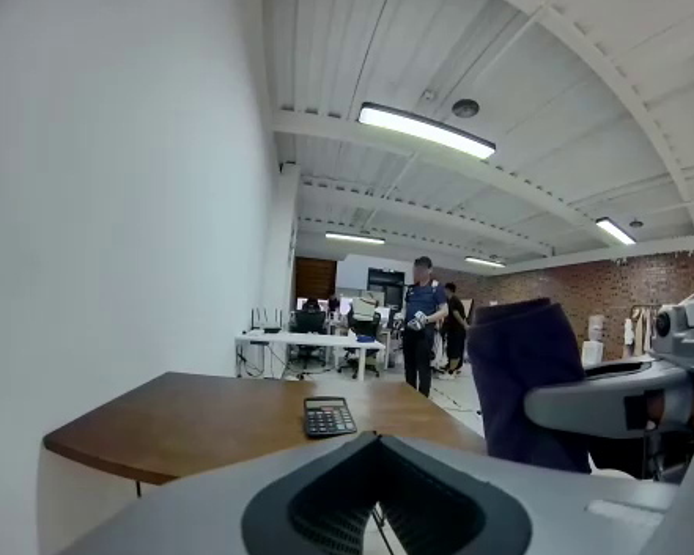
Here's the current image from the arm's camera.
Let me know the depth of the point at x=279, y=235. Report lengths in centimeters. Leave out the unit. 233
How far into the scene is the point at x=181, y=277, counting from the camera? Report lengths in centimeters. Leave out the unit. 74
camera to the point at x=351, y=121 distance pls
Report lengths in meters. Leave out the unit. 2.63
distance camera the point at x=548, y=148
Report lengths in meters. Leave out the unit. 2.23
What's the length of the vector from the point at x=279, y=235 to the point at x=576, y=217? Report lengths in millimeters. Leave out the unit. 5050
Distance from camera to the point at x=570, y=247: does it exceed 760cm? no
